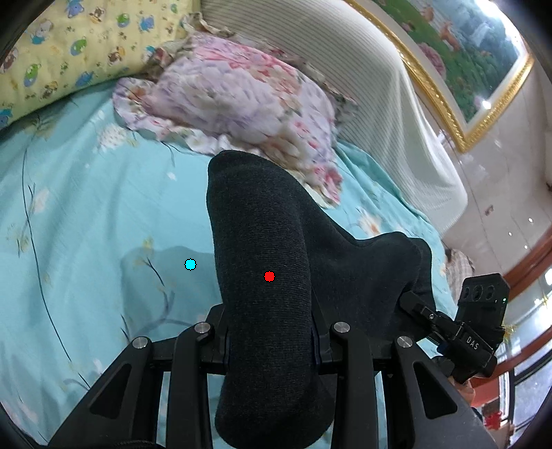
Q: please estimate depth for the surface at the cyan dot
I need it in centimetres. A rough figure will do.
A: around 20 cm
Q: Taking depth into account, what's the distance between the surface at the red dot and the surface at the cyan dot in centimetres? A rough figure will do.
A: around 14 cm
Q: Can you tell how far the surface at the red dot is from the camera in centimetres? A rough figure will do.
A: around 8 cm
